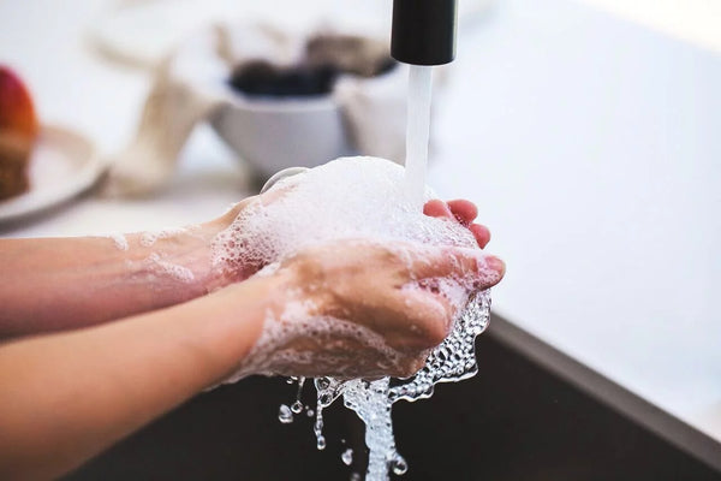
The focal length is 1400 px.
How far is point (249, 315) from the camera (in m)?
0.91
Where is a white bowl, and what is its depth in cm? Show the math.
Position in the image: (282, 131)
Edge pixels: (210, 123), (346, 136)
Apparent span = √((346 − 210)² + (136 − 123)²) = 137 px
True span ≈ 13.0 cm
Depth = focal length × true span ÷ apparent span = 1400 × 13.0 ÷ 137 = 132.8 cm
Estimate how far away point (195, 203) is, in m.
1.40
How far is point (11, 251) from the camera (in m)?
1.03
